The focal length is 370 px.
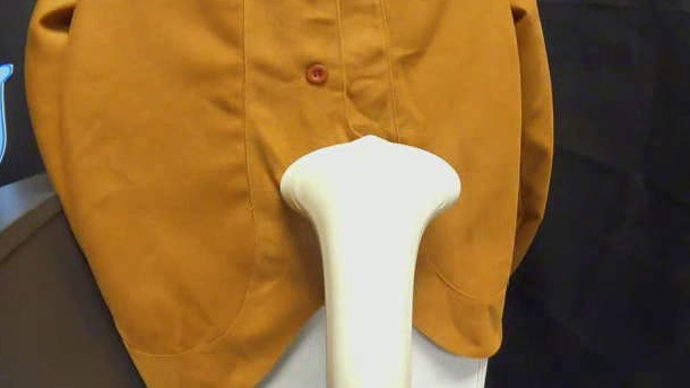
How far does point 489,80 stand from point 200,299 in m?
0.304

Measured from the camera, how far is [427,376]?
33.8 cm

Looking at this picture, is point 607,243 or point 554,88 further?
point 554,88

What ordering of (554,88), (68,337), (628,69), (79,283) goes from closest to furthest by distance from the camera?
(68,337), (79,283), (628,69), (554,88)

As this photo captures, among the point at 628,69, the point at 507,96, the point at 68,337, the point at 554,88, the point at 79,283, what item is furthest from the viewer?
the point at 554,88

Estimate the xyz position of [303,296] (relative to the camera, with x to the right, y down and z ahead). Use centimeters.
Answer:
(-3.1, 8.6, 26.1)

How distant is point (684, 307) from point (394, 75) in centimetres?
61.8

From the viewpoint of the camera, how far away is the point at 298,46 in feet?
0.813

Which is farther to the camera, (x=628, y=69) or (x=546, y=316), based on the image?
(x=546, y=316)

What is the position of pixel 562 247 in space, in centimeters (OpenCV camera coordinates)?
(45.5, 10.8, 67.5)

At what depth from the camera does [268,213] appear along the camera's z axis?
0.258 metres

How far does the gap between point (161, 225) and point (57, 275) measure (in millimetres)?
94

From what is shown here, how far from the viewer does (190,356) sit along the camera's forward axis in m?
0.248

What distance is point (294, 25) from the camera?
0.244 m

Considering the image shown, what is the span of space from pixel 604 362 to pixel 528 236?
18.70 inches

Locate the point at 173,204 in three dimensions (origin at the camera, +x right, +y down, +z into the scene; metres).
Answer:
(-0.120, 0.003, 0.243)

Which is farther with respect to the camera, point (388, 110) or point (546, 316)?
point (546, 316)

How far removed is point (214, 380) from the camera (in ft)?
0.820

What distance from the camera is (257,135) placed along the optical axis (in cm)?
25.2

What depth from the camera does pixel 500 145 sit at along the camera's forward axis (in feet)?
0.980

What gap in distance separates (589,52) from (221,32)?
0.682 meters

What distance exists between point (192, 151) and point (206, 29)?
10.3cm

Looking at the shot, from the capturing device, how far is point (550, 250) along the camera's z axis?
70.7 centimetres
